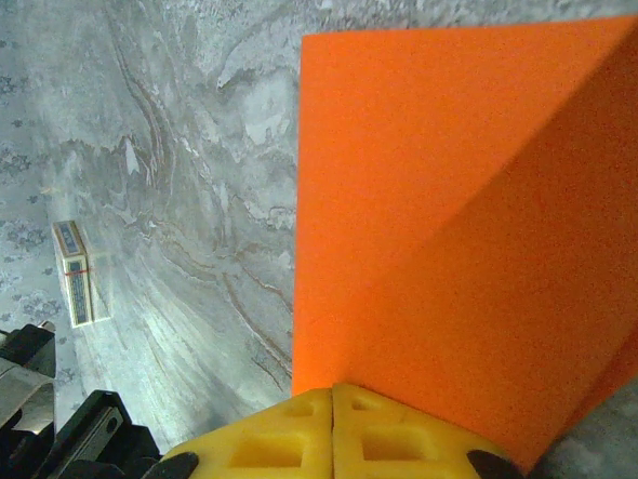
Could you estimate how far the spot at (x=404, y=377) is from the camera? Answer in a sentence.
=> The camera is separated from the spot at (x=404, y=377) by 7.8 cm.
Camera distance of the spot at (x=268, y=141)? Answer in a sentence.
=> From the lens, the spot at (x=268, y=141) is about 10.7 cm away.
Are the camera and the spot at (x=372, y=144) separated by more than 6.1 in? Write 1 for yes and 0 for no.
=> 0
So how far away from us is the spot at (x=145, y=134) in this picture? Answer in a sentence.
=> The distance between the lens and the spot at (x=145, y=134) is 18.7 cm.
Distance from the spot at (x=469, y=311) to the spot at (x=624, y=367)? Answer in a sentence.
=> The straight-line distance between the spot at (x=624, y=367) and the spot at (x=469, y=311) is 2.1 cm.
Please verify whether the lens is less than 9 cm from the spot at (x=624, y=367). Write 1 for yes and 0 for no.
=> 1
